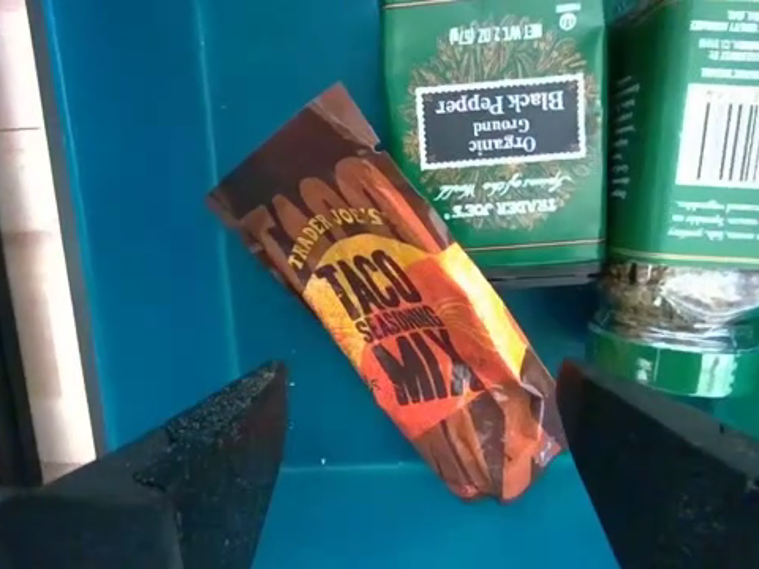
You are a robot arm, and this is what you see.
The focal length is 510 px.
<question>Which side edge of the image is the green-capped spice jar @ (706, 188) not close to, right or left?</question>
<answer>Left.</answer>
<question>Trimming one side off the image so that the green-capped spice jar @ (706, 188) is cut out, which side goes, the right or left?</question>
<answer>Right.</answer>
